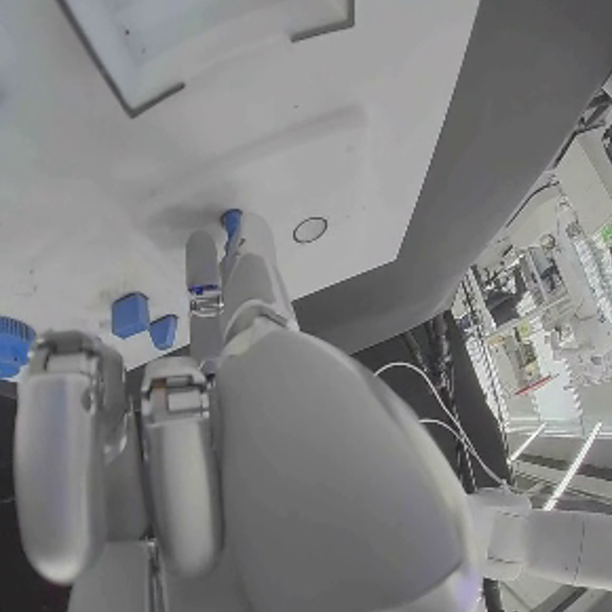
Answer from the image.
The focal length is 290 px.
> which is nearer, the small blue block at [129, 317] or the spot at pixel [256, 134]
spot at pixel [256, 134]
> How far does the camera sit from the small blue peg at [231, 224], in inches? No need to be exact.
5
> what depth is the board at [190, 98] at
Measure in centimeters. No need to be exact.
9
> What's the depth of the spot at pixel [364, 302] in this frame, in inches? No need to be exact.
15
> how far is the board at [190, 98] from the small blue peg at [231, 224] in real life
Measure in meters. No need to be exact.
0.06
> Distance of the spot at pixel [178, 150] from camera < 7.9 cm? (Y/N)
N
